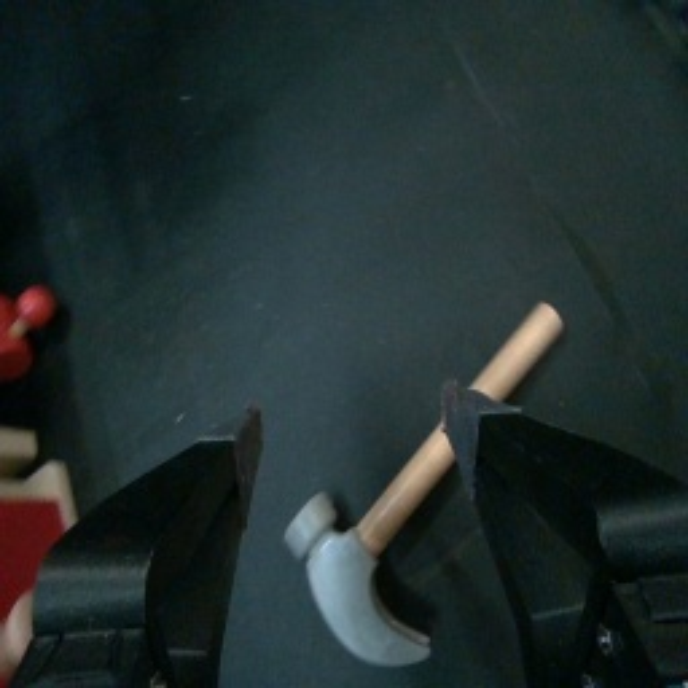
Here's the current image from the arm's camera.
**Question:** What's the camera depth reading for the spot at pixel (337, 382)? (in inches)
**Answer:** 9.1 inches

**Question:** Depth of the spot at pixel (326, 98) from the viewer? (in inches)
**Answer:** 10.2 inches

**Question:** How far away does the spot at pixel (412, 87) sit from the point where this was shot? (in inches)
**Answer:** 9.8 inches

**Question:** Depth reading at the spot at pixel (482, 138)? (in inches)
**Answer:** 9.2 inches

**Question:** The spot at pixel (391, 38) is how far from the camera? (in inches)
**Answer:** 10.1 inches

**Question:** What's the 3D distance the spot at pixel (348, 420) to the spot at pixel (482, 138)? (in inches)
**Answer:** 5.5 inches

